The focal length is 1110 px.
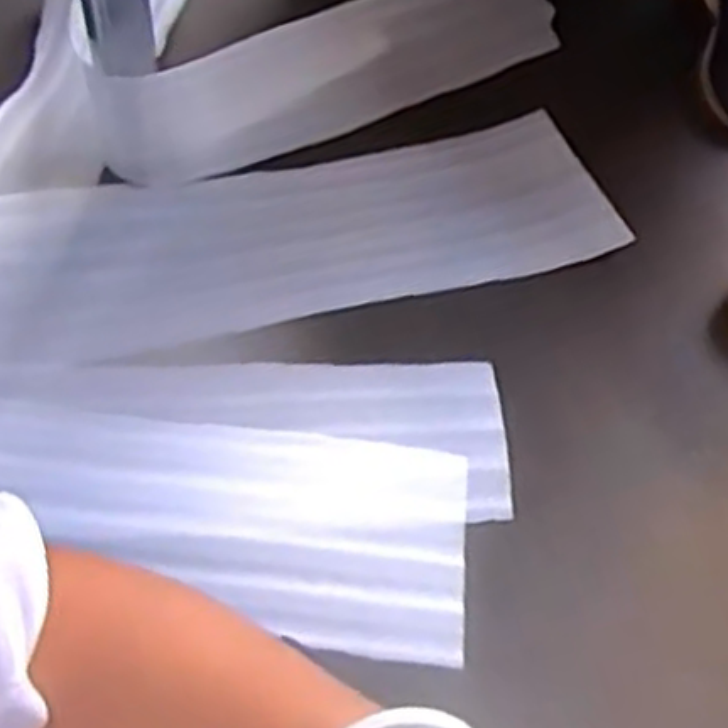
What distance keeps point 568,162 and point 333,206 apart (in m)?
0.227

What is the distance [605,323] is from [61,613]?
71.0 centimetres

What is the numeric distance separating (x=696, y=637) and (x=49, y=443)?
0.514 meters

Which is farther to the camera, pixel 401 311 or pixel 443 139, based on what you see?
pixel 443 139

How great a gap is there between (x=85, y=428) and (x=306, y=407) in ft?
0.582

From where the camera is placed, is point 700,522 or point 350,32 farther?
point 350,32

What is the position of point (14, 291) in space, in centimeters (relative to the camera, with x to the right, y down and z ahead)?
(-29.6, -6.1, 93.4)

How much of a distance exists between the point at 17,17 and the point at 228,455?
0.541m

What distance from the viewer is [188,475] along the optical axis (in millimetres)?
863

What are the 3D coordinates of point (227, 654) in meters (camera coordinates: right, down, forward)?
(-0.038, 0.081, 0.317)

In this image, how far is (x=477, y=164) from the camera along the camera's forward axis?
1.061 metres

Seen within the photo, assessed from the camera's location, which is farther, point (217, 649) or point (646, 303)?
point (646, 303)

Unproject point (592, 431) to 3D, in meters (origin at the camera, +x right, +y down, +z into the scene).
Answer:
(0.190, 0.056, 0.937)

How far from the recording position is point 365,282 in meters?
0.993

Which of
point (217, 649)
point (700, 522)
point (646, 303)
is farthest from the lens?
point (646, 303)

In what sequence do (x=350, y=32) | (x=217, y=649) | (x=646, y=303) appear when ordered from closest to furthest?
(x=217, y=649)
(x=646, y=303)
(x=350, y=32)

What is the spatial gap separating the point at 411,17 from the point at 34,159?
40.6 centimetres

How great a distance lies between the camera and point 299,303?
3.211ft

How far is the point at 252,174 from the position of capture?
3.413 feet

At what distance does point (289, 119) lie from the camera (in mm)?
1078

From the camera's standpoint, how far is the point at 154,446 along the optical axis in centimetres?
87.2

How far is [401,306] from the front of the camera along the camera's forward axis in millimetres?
985

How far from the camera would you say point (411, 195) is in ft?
3.415
